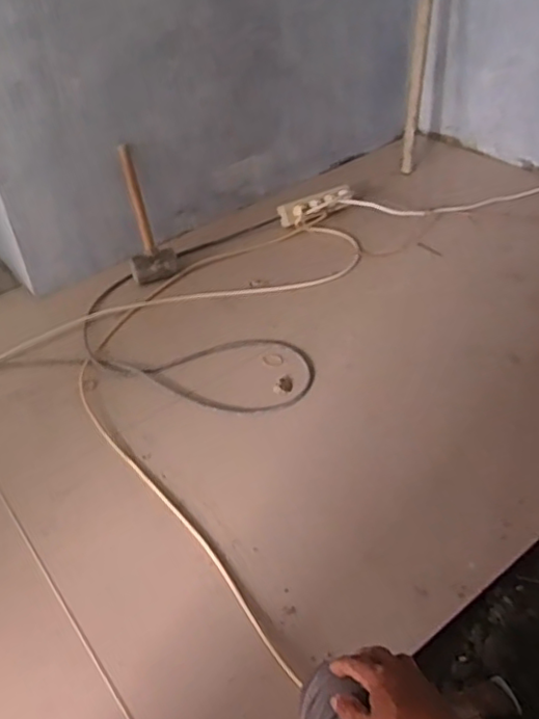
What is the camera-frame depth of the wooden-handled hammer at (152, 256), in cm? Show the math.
Opposite edges: (127, 145), (148, 284)
Real size parallel to the image plane ≈ 32.8 cm
Apparent size = √((148 − 127)² + (284 − 145)²) = 141 px
Focal length ≈ 650 px
Distance = focal length × real size ÷ apparent size = 650 × 32.8 ÷ 141 = 151.2 cm
